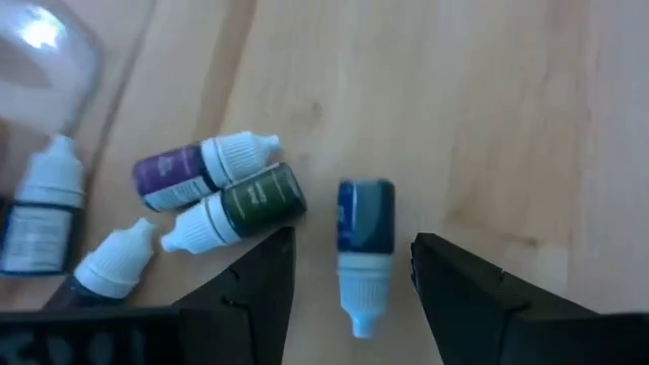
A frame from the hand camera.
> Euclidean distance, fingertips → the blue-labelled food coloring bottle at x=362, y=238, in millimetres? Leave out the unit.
9
